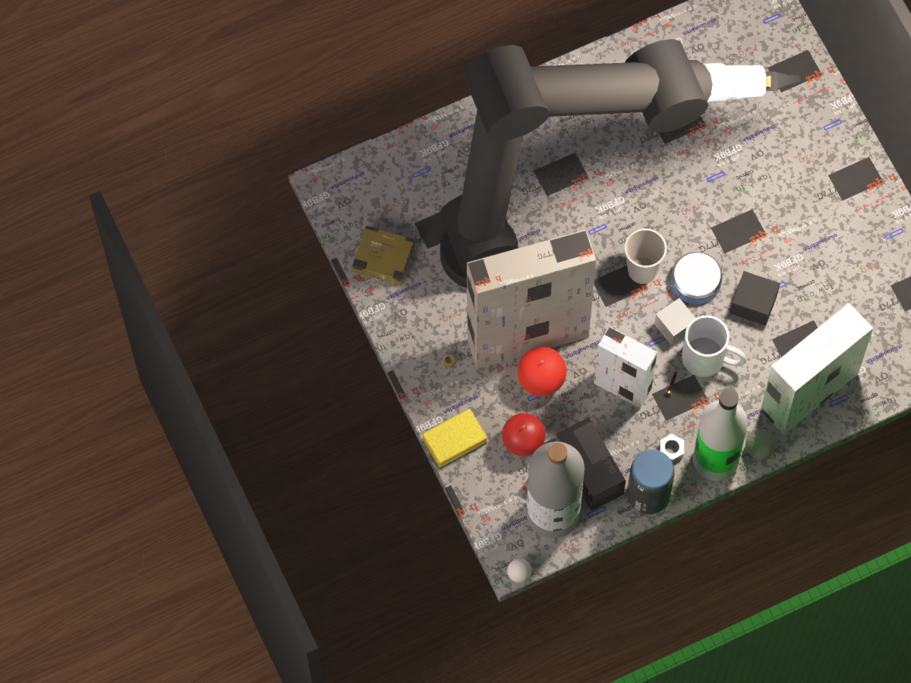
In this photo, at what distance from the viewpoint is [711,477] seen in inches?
211.95

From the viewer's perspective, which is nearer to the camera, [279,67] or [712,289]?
[712,289]

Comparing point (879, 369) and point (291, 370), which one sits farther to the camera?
point (291, 370)

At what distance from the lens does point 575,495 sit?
5.19 metres

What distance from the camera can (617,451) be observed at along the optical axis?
541.5 cm

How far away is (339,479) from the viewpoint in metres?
6.09

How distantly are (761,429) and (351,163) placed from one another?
0.84m

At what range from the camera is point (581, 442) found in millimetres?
5343

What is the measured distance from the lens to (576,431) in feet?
17.55

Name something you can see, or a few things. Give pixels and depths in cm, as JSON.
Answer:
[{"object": "can", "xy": [696, 278], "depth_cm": 548.6}]

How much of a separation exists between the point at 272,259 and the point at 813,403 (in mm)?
1298

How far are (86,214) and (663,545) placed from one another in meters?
1.28

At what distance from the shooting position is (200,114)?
20.853ft

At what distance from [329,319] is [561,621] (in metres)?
0.74

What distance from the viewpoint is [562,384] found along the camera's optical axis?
5420mm

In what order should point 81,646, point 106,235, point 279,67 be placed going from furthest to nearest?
point 279,67 > point 81,646 > point 106,235

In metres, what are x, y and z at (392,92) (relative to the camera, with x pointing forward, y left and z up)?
(6.371, 0.122, 0.486)

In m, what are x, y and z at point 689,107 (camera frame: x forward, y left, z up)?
(5.061, -0.363, 0.363)
